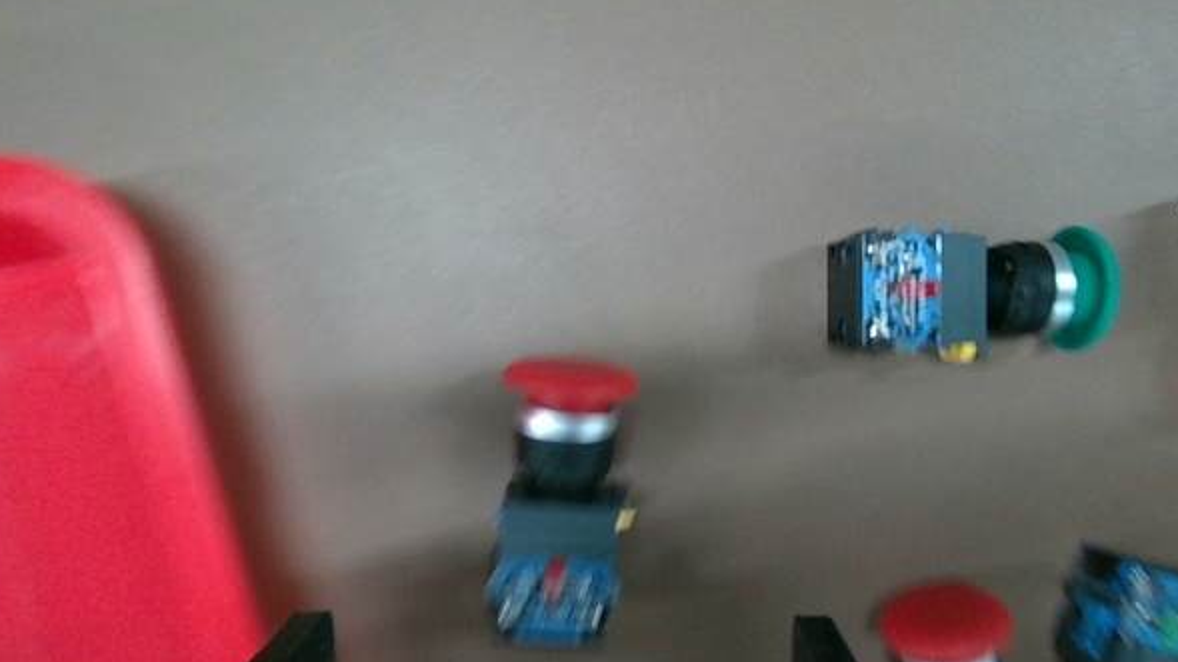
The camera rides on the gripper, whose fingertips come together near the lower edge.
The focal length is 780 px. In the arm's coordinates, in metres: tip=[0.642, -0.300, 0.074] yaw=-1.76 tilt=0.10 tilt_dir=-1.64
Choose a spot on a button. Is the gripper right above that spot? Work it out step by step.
Button: pixel (565, 501)
Where the gripper would land: (557, 542)
Offset right in the picture ≈ 0.002 m
Offset up in the picture ≈ 0.011 m
Picture right, in the arm's axes = (cos(yaw), sin(yaw)) = (cos(-1.76), sin(-1.76)) = (-0.188, -0.982)
Picture up, in the arm's axes = (-sin(yaw), cos(yaw)) = (0.982, -0.188)
Move = offset right * picture right + offset up * picture up = 0.002 * (-0.188, -0.982) + 0.011 * (0.982, -0.188) = (0.010, -0.004) m
Target = tip + move = (0.642, -0.300) + (0.010, -0.004) = (0.652, -0.304) m
Length of the move = sqrt(0.010^2 + (-0.004)^2) = 0.011 m
Lined up (within 0.02 m)? 0.011 < 0.02, so yes
